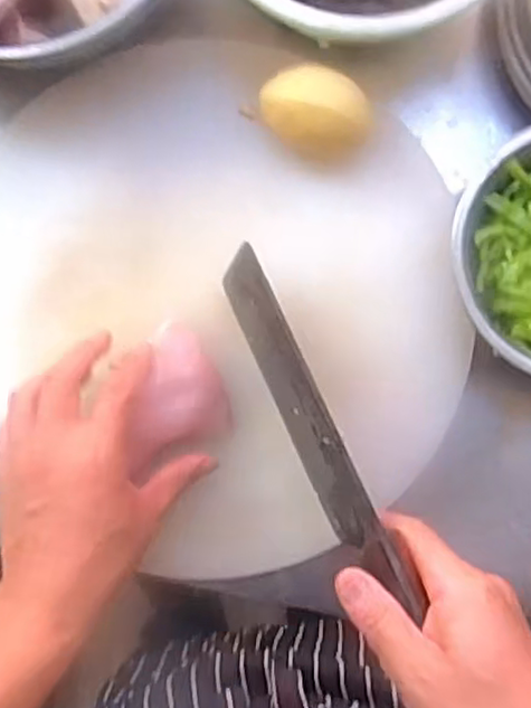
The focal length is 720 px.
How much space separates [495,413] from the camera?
51.6 centimetres

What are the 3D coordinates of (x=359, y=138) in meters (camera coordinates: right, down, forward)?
(0.062, -0.145, 0.486)

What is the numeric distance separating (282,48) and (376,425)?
0.272 meters

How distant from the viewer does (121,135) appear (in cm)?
51.1

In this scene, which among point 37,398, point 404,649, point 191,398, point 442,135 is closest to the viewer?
point 404,649

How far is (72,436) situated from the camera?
415 millimetres

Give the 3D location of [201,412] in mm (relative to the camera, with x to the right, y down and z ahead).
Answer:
(-42, 38, 474)

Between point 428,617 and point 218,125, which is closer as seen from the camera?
point 428,617

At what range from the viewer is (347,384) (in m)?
0.500

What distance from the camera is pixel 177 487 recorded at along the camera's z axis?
1.494 feet

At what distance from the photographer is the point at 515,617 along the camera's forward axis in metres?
0.380

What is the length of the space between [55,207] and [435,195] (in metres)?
0.270

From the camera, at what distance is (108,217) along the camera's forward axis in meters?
0.509

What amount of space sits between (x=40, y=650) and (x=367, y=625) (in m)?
0.175

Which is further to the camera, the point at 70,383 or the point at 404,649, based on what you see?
the point at 70,383

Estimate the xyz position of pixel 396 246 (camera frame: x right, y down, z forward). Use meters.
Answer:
(0.090, -0.075, 0.508)

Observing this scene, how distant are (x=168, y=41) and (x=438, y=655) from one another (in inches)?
16.73

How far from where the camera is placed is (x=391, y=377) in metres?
0.508

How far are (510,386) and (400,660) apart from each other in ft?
0.723

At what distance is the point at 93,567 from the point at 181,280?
0.658 ft

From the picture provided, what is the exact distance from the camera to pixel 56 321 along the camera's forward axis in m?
0.501

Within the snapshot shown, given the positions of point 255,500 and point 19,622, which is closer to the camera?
point 19,622

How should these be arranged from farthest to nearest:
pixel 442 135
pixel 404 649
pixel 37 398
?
pixel 442 135 → pixel 37 398 → pixel 404 649
